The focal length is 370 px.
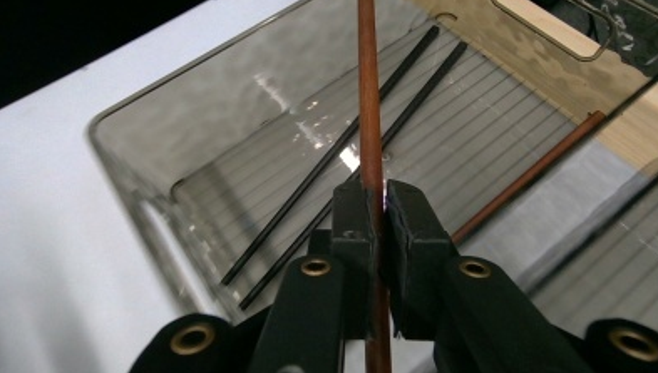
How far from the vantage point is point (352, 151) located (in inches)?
9.58

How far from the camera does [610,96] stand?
21.8 centimetres

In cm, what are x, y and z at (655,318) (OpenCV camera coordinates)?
(16.8, 6.8, 18.3)

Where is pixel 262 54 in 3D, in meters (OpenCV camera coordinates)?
(-0.039, -0.078, 0.214)

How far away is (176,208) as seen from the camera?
0.23 m

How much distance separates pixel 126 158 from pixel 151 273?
0.242ft

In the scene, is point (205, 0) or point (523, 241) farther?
point (205, 0)

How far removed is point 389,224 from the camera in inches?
3.54

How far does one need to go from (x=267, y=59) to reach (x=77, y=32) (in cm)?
24.4

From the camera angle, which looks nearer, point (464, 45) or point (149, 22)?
point (464, 45)

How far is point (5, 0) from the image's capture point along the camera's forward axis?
360mm

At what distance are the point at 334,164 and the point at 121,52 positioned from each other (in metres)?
0.21

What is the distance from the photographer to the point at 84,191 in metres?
0.25

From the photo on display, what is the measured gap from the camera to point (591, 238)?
20.4 cm

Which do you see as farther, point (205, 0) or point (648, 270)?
point (205, 0)

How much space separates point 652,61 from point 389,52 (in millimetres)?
158

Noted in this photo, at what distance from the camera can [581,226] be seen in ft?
0.68

